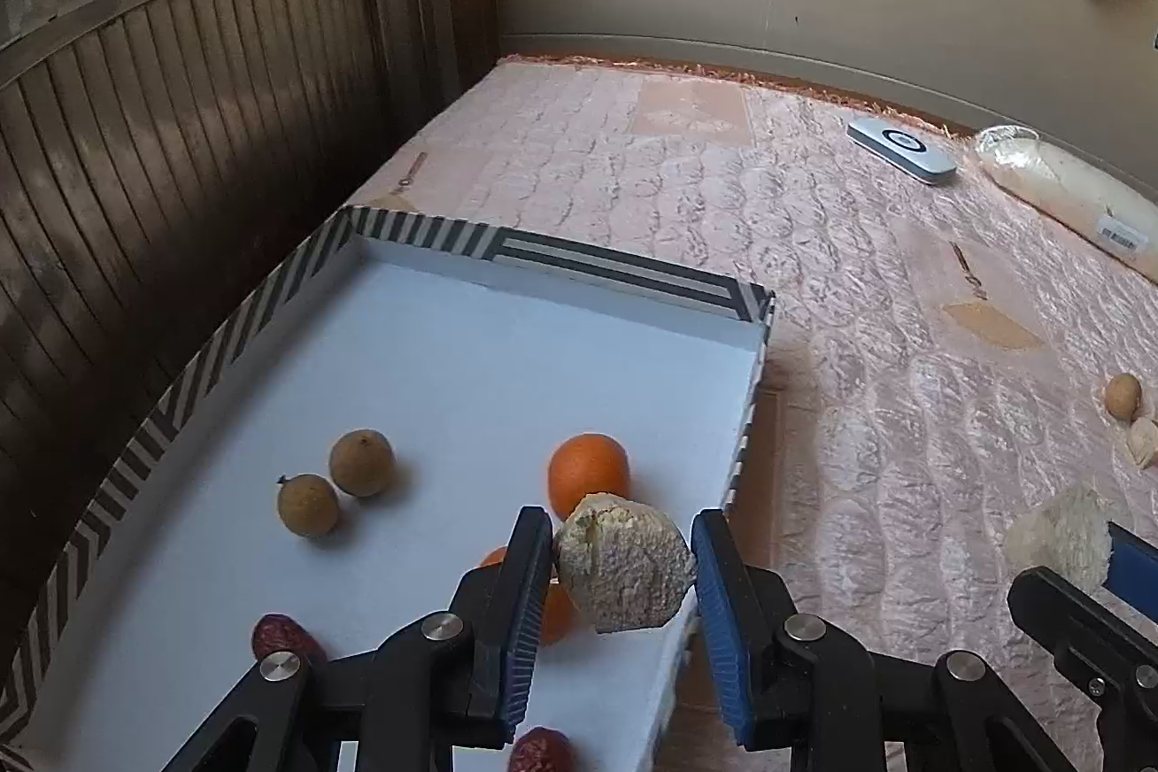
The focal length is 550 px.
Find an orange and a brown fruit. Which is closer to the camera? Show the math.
Orange: at (589, 463), depth ≈ 16.7 cm
Brown fruit: at (539, 763), depth ≈ 12.3 cm
Comparison: 12.3 < 16.7
Closer to the camera: brown fruit
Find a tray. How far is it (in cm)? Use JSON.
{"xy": [481, 343], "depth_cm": 23.7}
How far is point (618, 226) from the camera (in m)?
0.30
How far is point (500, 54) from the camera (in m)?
0.67
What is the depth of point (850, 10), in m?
0.54
